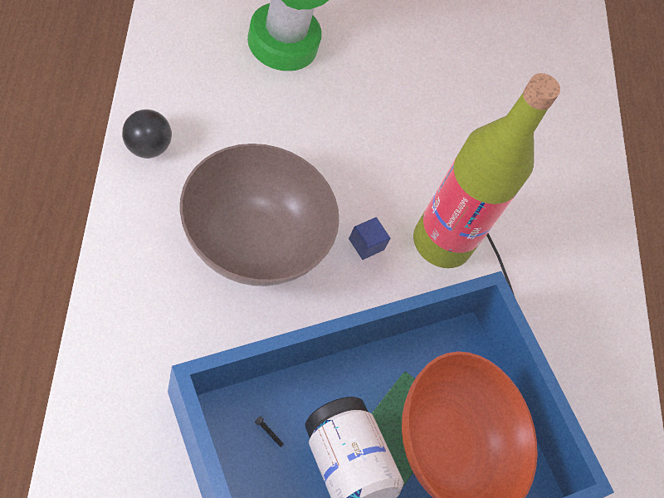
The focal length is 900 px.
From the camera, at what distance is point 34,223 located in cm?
173.7

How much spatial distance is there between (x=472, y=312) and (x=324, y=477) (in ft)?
0.99

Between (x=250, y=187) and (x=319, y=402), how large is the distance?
267 millimetres

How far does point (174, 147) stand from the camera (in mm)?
1078

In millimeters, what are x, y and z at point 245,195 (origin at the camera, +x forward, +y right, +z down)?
(1055, -102, -63)

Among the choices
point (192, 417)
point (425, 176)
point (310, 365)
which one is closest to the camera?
point (192, 417)

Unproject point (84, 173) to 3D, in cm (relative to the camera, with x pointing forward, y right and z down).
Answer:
(181.3, -50.0, -15.3)

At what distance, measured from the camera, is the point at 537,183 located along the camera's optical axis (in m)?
1.17

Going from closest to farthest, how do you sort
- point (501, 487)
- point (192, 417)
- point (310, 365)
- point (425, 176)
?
point (192, 417) → point (501, 487) → point (310, 365) → point (425, 176)

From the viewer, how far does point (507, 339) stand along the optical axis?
1.00 m

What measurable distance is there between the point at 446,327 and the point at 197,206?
1.041 feet

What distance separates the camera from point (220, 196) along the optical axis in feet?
3.42

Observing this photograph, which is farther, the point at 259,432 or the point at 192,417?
the point at 259,432

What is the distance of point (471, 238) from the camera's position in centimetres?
101.6

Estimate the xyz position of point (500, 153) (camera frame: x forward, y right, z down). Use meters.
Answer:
(0.899, 0.169, -0.095)

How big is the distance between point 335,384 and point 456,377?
131mm

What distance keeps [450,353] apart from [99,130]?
1185 mm

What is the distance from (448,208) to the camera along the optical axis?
3.243 ft

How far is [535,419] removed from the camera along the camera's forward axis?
984mm

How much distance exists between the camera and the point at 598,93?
1.27m

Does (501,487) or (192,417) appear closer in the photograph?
(192,417)

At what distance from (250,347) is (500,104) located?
1.772ft

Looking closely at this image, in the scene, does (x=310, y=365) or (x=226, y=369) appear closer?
(x=226, y=369)
